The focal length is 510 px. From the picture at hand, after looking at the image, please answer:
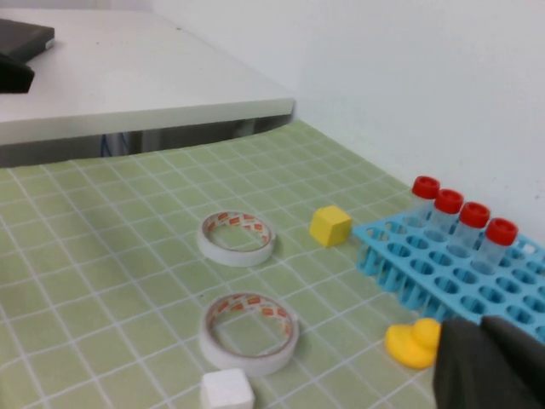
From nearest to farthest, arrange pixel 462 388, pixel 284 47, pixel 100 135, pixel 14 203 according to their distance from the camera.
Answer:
pixel 462 388, pixel 14 203, pixel 100 135, pixel 284 47

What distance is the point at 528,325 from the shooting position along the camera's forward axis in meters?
0.497

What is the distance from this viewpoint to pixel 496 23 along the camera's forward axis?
64.6cm

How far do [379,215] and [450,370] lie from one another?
0.652 m

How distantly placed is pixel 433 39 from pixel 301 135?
0.943ft

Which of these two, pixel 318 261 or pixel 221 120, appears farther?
pixel 221 120

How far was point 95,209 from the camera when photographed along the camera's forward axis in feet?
2.130

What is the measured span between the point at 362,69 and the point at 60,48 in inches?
22.48

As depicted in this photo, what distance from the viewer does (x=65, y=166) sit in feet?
2.367

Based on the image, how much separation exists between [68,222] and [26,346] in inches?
7.58

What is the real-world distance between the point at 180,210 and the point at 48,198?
16.4cm

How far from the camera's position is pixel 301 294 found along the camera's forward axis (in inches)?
22.45

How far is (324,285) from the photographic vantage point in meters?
0.587

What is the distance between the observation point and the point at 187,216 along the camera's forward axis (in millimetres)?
669

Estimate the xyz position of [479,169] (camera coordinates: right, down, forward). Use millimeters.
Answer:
(295, -59, 712)

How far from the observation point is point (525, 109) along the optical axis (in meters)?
0.642

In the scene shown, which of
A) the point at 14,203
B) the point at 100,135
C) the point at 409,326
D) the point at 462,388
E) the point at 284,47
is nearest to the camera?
the point at 462,388

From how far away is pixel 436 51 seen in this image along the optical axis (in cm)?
72.3

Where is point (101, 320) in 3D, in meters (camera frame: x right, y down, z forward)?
(-0.156, 0.103, 0.494)

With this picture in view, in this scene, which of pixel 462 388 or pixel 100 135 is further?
pixel 100 135

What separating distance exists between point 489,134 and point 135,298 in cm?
49.8

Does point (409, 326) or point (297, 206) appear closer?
point (409, 326)

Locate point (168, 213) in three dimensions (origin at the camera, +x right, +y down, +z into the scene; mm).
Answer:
(-126, 1, 669)
